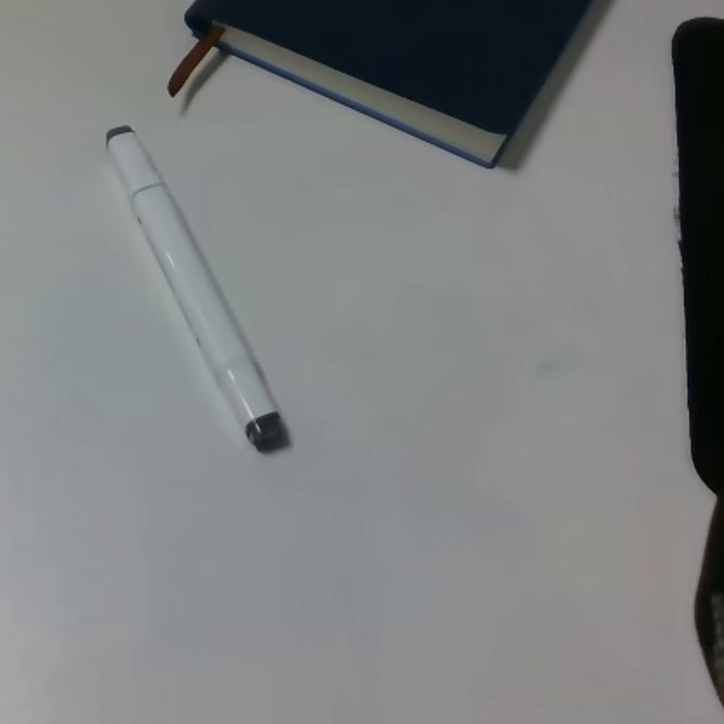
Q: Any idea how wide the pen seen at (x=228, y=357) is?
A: 1.7 cm
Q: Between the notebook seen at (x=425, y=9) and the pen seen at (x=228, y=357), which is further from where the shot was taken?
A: The notebook
